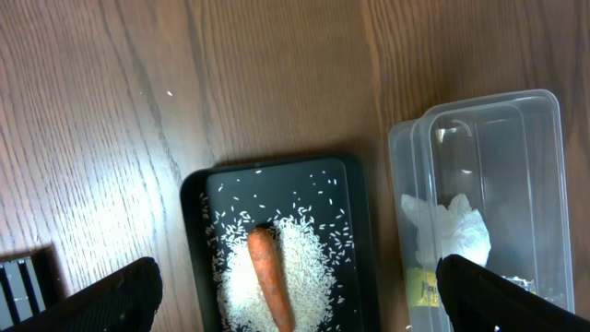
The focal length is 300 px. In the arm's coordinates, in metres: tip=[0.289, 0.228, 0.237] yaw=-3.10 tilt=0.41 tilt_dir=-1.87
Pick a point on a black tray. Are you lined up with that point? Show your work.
Black tray: pixel (283, 179)
Spot straight below the gripper: (265, 180)
Error right in the image ≈ 0.021 m
Error up in the image ≈ 0.000 m
Image right, in the arm's axes = (cos(yaw), sin(yaw)) = (cos(-3.10), sin(-3.10)) = (-0.999, -0.042)
Image up, in the arm's axes = (-sin(yaw), cos(yaw)) = (0.042, -0.999)
Move = error right × image right + error up × image up = 0.021 × (-0.999, -0.042) + 0.000 × (0.042, -0.999) = (-0.021, -0.001) m
New position = tip + move = (0.289, 0.228) + (-0.021, -0.001) = (0.268, 0.227) m
Length of the move = √((-0.021)² + (-0.001)²) = 0.021 m
Lined up (within 0.02 m)? 0.021 ≥ 0.02, so no
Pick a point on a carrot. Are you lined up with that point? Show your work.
Carrot: pixel (261, 245)
Spot straight below the gripper: (265, 180)
Error right in the image ≈ -0.005 m
Error up in the image ≈ -0.068 m
Image right, in the arm's axes = (cos(yaw), sin(yaw)) = (cos(-3.10), sin(-3.10)) = (-0.999, -0.042)
Image up, in the arm's axes = (-sin(yaw), cos(yaw)) = (0.042, -0.999)
Move = error right × image right + error up × image up = -0.005 × (-0.999, -0.042) + (-0.068) × (0.042, -0.999) = (0.002, 0.068) m
New position = tip + move = (0.289, 0.228) + (0.002, 0.068) = (0.291, 0.296) m
Length of the move = √(0.002² + 0.068²) = 0.068 m
Lined up (within 0.02 m)? 0.068 ≥ 0.02, so no
